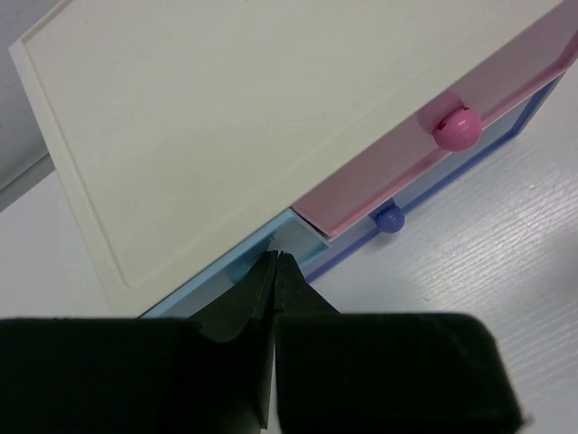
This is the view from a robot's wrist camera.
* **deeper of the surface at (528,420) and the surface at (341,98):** the surface at (528,420)
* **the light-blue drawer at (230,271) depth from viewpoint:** 13.7 cm
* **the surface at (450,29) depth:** 11.8 cm
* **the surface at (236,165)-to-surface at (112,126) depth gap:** 2.4 cm
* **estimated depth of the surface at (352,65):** 12.6 cm
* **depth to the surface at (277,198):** 12.3 cm
